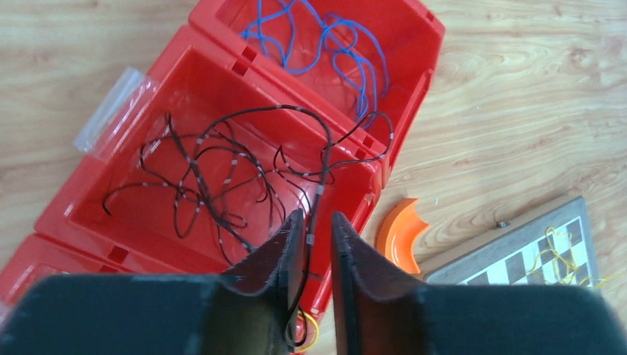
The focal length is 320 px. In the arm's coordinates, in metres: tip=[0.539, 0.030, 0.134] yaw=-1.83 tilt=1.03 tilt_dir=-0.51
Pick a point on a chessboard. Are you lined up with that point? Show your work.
Chessboard: pixel (536, 251)
Going straight down, the gripper lands at: (259, 213)
Gap right in the picture ≈ 0.326 m
Gap up in the picture ≈ -0.043 m
Picture right, in the arm's axes = (cos(yaw), sin(yaw)) = (cos(-1.83), sin(-1.83)) = (-0.256, -0.967)
Picture up, in the arm's axes = (-sin(yaw), cos(yaw)) = (0.967, -0.256)
Move = gap right × picture right + gap up × picture up = 0.326 × (-0.256, -0.967) + (-0.043) × (0.967, -0.256) = (-0.125, -0.304) m
Goal = tip + move = (0.539, 0.030) + (-0.125, -0.304) = (0.414, -0.274) m
Distance to move = √((-0.125)² + (-0.304)²) = 0.329 m
Lined up (within 0.02 m)? 0.329 ≥ 0.02, so no
